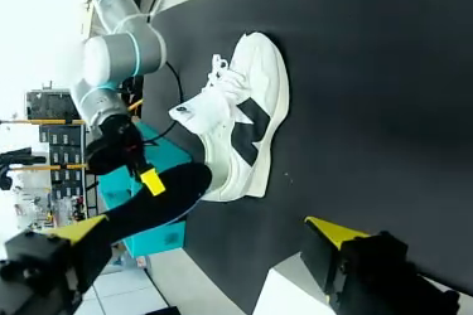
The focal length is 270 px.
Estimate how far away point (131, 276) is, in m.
3.071
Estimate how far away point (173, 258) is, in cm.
252.1
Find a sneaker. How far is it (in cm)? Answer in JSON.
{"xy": [241, 116], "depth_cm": 40.2}
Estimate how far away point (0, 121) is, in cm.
202.3
